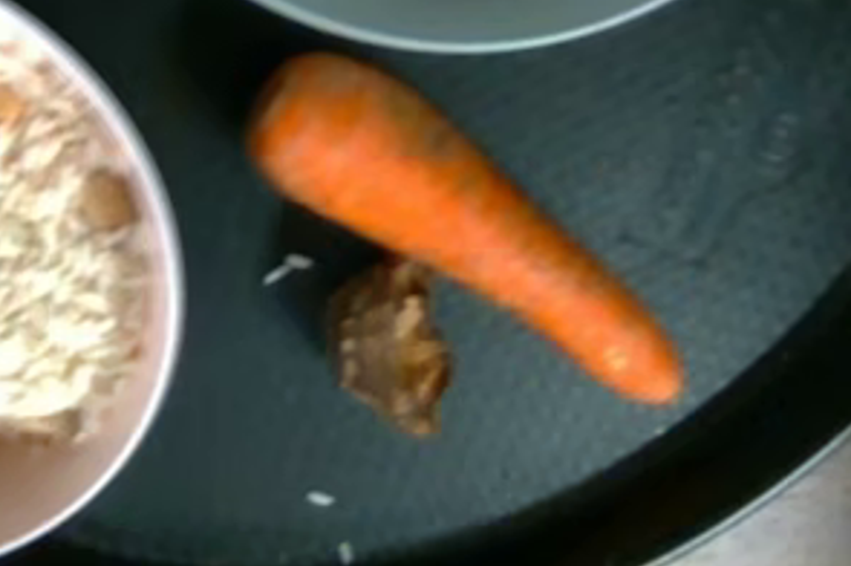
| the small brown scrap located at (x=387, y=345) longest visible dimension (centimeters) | 3.9 |
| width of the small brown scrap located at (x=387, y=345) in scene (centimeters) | 2.5 |
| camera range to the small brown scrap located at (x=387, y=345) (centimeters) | 21.6 |
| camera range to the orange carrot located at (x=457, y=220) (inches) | 7.7 |
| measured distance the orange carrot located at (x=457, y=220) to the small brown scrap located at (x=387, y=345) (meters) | 0.035 |
